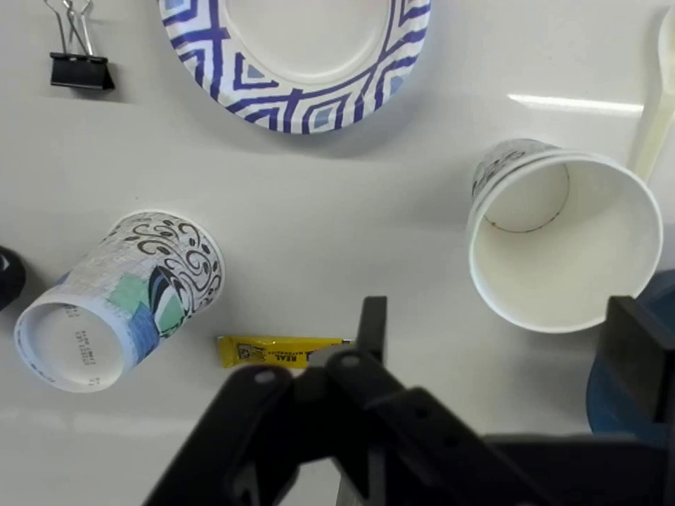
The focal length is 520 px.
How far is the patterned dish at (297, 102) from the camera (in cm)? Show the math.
Physical span ~ 12.9 cm
Edges: (186, 67), (412, 67)
Span in the image = 412 - 186 = 226 px
Distance = focal length * physical span / span in the image = 520 * 12.9 / 226 = 29.7 cm
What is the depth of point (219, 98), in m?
0.301
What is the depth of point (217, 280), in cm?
38.2
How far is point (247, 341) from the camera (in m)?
0.405
